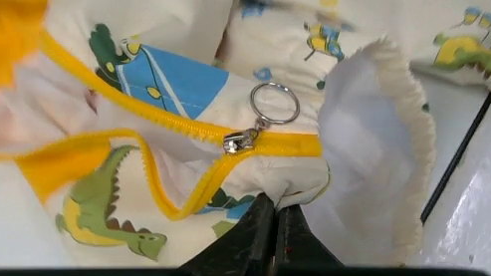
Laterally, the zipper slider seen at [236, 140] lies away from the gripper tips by 0.014 metres left.
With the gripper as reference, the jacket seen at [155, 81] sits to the left.
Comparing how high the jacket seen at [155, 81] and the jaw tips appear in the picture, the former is higher.
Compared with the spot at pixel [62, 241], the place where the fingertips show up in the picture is higher.
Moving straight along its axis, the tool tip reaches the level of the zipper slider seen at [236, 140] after 0.012 metres.
